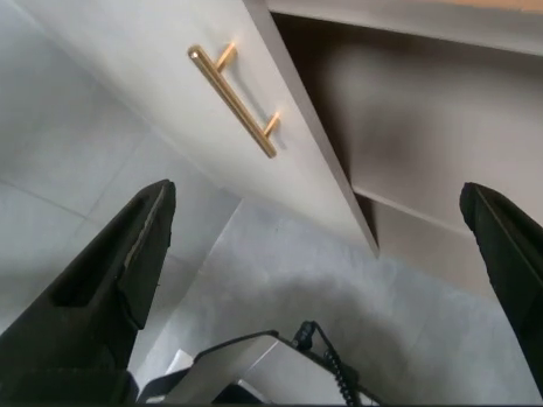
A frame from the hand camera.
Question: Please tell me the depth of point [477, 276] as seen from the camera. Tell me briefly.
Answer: Around 26 inches.

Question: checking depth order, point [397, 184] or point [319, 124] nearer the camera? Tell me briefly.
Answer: That's point [319, 124].

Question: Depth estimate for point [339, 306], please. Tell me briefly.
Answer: Roughly 34 inches from the viewpoint.

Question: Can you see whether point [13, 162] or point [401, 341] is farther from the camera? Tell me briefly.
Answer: Point [401, 341] is deeper.

